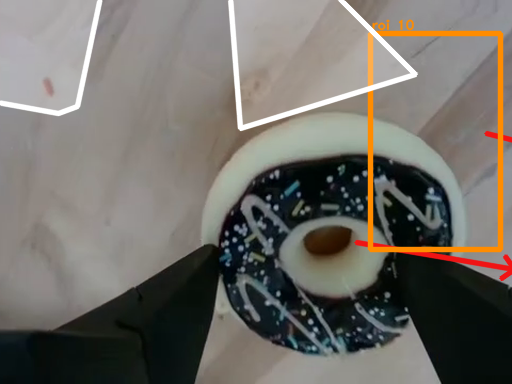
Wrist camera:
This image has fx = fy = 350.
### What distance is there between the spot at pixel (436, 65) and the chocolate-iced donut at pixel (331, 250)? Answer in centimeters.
They're about 6.6 centimeters apart.

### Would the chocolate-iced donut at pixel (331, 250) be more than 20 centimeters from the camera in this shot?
no

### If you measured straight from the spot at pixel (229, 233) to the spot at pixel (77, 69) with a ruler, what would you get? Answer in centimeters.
It comes to 7.5 centimeters.

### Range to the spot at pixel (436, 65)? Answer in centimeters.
10.2 centimeters.

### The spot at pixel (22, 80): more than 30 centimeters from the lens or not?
no

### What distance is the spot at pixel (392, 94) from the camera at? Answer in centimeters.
About 10.7 centimeters from the camera.

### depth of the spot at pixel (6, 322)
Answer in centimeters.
Estimated at 17.7 centimeters.

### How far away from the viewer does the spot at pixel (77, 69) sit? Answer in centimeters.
It's roughly 11.7 centimeters from the lens.

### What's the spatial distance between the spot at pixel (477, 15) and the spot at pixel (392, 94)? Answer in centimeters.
approx 3.0 centimeters

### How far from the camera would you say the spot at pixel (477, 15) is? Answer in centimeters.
Around 9.5 centimeters.

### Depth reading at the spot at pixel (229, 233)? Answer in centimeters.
Approximately 10.2 centimeters.

